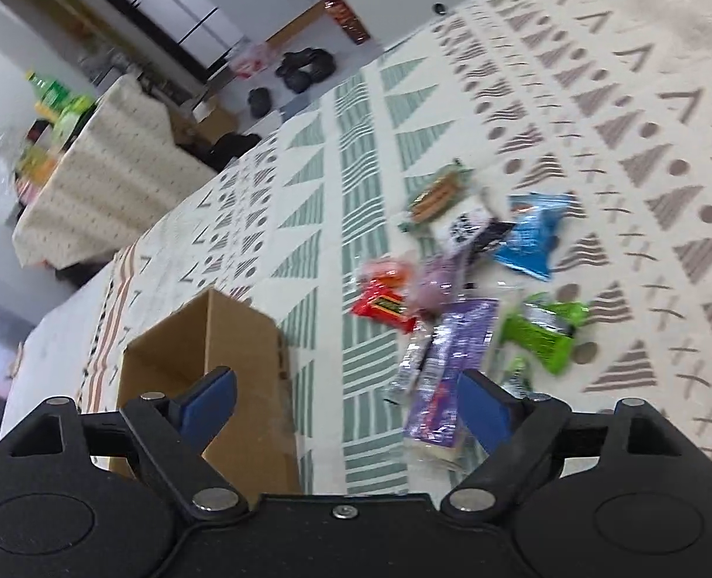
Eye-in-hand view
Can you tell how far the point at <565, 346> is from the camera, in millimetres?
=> 232 millimetres.
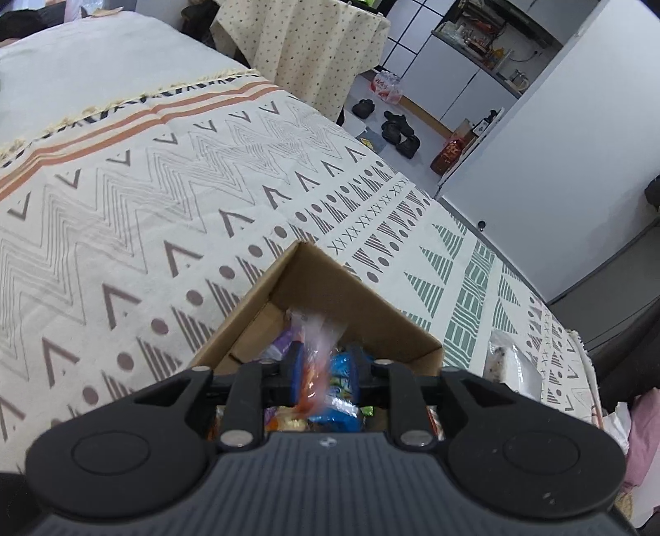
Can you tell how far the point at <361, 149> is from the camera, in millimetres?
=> 578 millimetres.
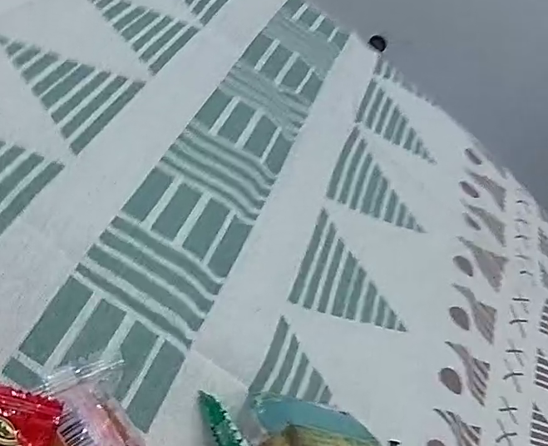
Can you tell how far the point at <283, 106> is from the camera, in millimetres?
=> 358 millimetres.
